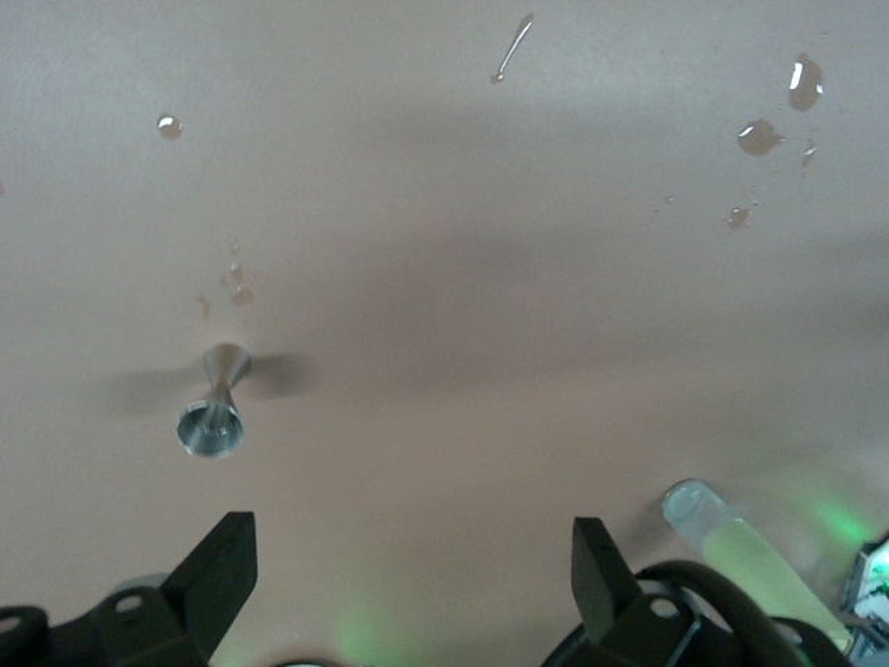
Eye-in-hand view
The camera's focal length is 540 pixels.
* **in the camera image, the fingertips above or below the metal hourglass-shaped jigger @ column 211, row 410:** below
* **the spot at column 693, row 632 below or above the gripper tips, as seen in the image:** below
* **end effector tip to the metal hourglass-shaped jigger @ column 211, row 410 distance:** 28.7 centimeters
